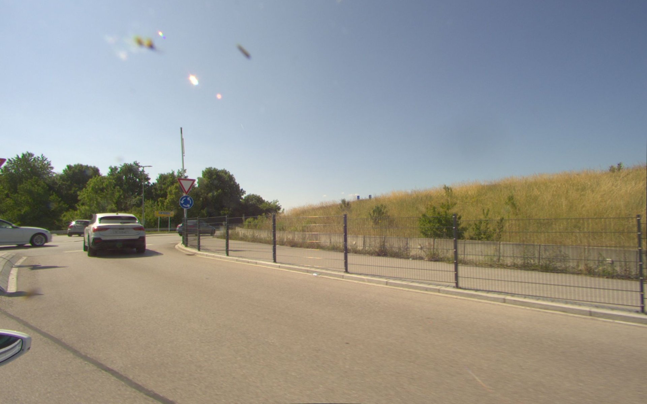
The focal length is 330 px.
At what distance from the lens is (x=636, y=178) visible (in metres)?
16.4

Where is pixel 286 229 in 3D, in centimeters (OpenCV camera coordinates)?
(-229, 125, 2028)

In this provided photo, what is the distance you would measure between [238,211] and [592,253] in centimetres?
6660

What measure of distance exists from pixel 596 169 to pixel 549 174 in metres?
2.28

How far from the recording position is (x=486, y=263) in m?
9.86

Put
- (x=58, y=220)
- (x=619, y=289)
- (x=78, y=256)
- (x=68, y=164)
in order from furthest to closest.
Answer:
(x=68, y=164) → (x=58, y=220) → (x=78, y=256) → (x=619, y=289)

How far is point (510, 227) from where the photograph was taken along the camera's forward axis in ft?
45.1

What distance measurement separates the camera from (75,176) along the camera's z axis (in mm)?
66570

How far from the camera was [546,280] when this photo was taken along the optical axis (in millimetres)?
7708

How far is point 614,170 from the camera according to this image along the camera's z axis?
18.3m

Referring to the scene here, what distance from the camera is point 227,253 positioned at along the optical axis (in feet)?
42.6

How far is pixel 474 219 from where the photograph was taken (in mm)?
15716

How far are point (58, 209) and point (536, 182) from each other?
68395 millimetres

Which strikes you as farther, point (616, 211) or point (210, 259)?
point (616, 211)

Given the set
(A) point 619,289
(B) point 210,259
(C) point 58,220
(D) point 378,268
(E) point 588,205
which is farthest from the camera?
(C) point 58,220

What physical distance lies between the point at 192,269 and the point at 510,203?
1375 centimetres

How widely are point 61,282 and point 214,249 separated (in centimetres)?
724

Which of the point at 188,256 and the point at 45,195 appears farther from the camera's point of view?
the point at 45,195

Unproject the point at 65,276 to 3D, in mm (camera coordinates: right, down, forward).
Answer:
(-6076, 1558, 7786)

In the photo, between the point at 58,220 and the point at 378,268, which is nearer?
the point at 378,268

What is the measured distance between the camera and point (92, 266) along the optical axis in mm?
9296

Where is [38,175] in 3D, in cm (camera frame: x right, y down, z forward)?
(-5730, -640, 6649)

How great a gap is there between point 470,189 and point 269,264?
53.9 ft
